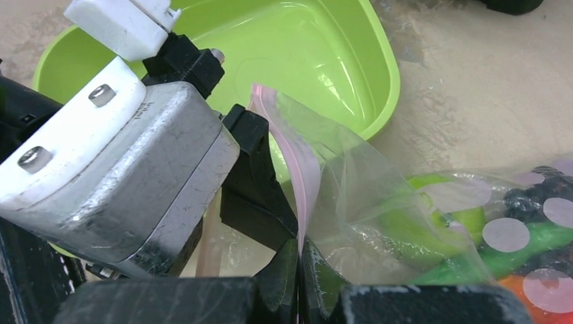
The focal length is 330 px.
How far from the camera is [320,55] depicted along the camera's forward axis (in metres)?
0.386

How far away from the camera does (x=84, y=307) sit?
33mm

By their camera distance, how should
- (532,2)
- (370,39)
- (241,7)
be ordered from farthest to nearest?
(241,7) → (532,2) → (370,39)

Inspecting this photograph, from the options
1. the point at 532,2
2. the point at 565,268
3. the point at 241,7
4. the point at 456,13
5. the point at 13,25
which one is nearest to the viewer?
the point at 565,268

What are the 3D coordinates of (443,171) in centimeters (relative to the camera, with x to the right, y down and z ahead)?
(15.2, 0.9, 31.1)

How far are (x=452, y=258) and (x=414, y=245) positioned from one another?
0.025 m

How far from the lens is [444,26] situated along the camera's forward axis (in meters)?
0.362

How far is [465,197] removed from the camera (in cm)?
22.9

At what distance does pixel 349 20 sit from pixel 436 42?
104 millimetres

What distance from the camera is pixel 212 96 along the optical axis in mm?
406

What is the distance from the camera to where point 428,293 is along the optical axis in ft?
0.106

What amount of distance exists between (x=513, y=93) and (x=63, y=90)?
0.493 meters

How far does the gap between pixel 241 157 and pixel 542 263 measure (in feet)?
0.622

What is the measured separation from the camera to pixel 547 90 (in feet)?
1.016

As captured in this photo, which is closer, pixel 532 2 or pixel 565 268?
pixel 565 268

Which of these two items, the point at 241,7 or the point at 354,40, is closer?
the point at 354,40

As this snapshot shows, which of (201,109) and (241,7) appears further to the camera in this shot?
(241,7)

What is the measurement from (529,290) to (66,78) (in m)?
0.488

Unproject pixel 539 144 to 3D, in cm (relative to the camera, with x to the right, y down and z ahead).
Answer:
(23.8, -1.6, 29.6)

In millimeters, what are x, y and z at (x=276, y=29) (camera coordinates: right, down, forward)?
(-12, -166, 415)

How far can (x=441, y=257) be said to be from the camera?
0.220m

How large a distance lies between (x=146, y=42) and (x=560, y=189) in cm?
26.5

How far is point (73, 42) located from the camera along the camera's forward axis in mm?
397
